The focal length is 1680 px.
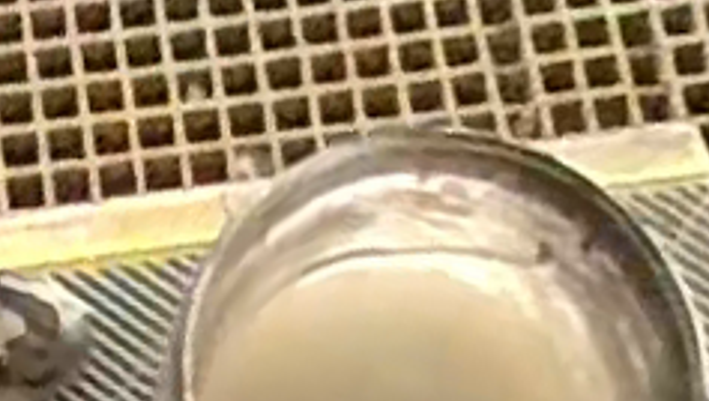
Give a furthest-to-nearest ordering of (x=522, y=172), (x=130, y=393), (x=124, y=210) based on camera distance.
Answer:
1. (x=124, y=210)
2. (x=130, y=393)
3. (x=522, y=172)

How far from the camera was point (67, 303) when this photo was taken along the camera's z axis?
149.3 centimetres

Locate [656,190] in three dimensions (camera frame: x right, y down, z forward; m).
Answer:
(0.307, -0.010, 1.759)

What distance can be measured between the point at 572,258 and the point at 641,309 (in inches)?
2.71

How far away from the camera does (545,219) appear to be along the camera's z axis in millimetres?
1331

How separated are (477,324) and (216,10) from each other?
66.9cm

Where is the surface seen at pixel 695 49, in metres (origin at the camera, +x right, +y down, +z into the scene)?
(0.399, -0.176, 2.037)

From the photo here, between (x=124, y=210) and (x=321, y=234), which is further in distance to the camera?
(x=124, y=210)

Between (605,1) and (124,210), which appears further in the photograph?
(605,1)

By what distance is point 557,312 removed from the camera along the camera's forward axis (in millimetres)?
1373

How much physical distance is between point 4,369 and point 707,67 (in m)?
0.982

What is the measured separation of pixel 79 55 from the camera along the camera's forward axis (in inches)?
69.00

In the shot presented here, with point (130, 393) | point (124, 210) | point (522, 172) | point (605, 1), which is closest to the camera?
point (522, 172)

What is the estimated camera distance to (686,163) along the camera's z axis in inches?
71.24

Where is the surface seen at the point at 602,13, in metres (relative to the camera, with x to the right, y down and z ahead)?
(0.290, -0.219, 2.030)

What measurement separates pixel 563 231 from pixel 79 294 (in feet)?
1.485

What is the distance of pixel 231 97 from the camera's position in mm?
1755

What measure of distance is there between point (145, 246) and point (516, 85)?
21.02 inches

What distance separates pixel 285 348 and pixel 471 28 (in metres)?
0.641

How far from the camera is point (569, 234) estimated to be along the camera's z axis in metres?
1.332

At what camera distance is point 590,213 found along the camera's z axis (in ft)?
4.274

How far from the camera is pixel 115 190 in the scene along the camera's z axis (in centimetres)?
171.8
